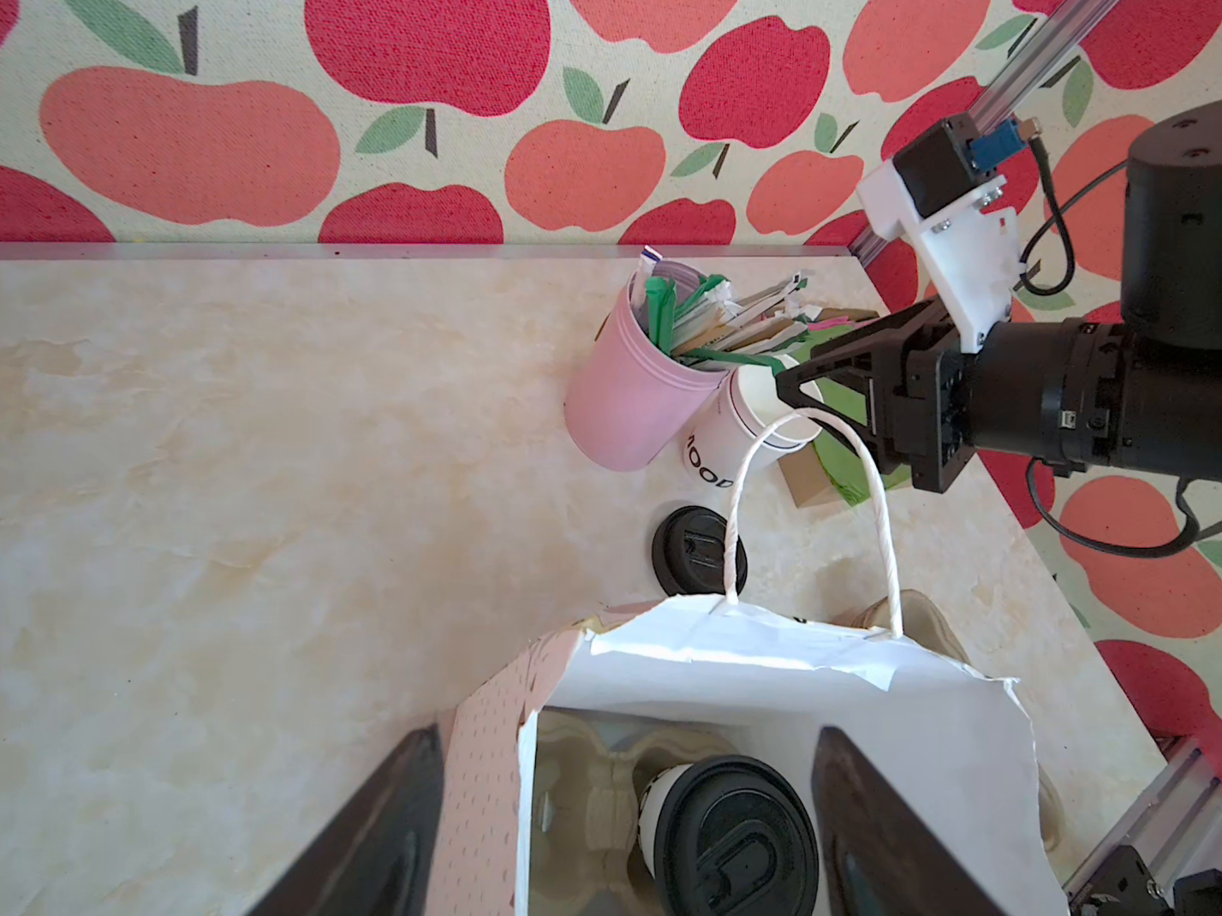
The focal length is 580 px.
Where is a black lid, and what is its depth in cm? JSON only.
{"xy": [687, 549], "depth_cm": 50.4}
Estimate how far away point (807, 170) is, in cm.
76.2
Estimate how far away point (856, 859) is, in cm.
7.7
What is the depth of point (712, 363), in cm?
43.5
